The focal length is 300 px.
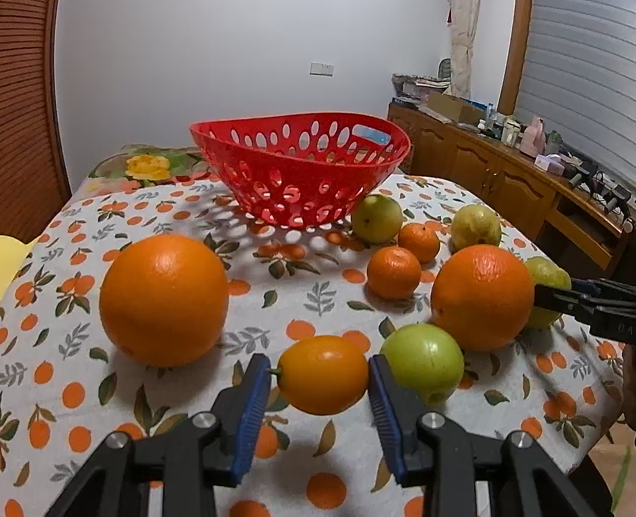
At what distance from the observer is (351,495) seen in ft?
0.393

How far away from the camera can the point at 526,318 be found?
0.176 meters

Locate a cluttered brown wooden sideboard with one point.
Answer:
(485, 163)

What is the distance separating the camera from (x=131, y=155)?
1.090 m

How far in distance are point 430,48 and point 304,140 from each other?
7.739 feet

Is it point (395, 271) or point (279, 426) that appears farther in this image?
point (395, 271)

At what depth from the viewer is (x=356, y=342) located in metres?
0.206

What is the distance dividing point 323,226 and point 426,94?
2.048 metres

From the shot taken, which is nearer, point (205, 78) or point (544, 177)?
point (544, 177)

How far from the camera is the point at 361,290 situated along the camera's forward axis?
0.827ft

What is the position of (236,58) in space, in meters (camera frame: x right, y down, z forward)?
(-0.547, -1.363, 1.675)

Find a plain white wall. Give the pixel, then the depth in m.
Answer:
(244,30), 1.559 m

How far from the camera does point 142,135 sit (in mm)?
1763

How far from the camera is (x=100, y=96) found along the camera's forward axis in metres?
1.458

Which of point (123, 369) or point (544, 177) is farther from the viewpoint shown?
point (544, 177)

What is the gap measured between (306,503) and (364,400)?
0.073 metres

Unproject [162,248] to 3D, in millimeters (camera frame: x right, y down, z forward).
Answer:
(-86, -7, 152)

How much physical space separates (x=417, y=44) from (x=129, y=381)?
8.743 ft

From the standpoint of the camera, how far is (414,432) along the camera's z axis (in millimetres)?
70

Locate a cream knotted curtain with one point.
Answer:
(464, 20)
